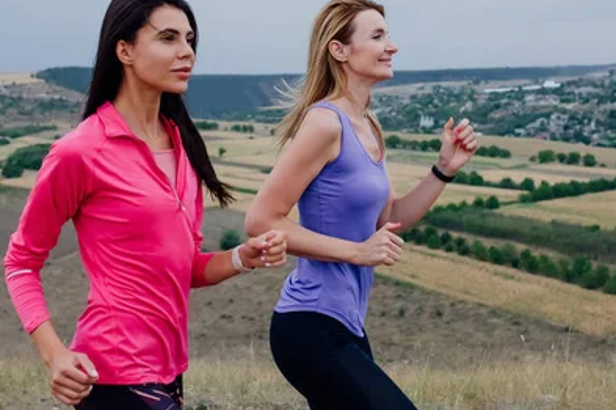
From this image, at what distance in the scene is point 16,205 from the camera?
49.2 metres

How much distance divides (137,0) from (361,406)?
1.39 metres

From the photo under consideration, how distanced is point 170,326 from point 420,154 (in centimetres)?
4961

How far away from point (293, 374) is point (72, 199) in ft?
2.97

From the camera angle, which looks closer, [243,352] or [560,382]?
[560,382]

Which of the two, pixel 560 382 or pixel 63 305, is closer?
pixel 560 382

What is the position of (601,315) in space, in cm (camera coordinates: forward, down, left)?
(2917, 379, -1004)

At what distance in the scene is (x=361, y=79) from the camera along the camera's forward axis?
3050mm

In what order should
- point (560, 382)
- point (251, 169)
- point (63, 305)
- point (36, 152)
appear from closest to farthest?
point (560, 382), point (63, 305), point (251, 169), point (36, 152)

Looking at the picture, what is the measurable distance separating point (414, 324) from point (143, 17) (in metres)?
26.3

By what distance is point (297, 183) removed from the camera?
9.13 feet

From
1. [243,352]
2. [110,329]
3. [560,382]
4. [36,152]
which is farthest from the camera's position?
[36,152]

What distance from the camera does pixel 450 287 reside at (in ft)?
106

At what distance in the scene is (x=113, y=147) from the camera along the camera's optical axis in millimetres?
2485

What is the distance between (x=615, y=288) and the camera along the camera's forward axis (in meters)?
32.2

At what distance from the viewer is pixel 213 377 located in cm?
723

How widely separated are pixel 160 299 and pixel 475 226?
39630 mm

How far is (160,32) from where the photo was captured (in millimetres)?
2549

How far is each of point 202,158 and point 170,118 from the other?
0.17 meters

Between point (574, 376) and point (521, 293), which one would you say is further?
point (521, 293)

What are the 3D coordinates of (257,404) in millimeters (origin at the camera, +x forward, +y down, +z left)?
(6290, 1445, 361)

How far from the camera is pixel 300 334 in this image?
2.75m

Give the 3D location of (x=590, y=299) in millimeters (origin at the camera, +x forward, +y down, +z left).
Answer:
(31573, 3517, -10455)
